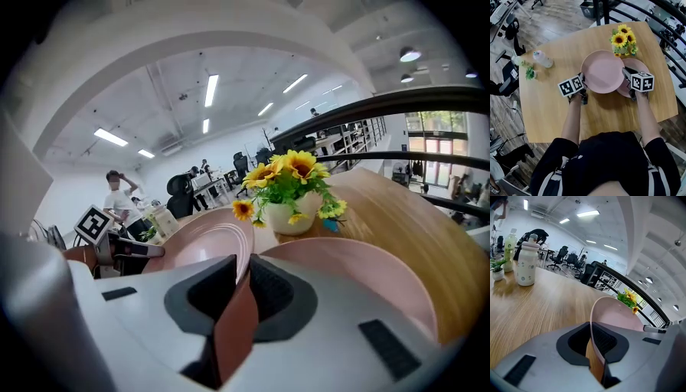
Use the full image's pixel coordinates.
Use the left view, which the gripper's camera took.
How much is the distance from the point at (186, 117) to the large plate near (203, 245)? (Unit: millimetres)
5245 mm.
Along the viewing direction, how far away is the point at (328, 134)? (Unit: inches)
73.8 in.
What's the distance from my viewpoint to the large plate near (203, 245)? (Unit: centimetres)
20.3 cm.
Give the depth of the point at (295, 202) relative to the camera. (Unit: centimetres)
19.7 cm.
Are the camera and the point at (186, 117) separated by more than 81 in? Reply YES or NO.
YES.
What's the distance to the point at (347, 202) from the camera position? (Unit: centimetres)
23.6 cm.
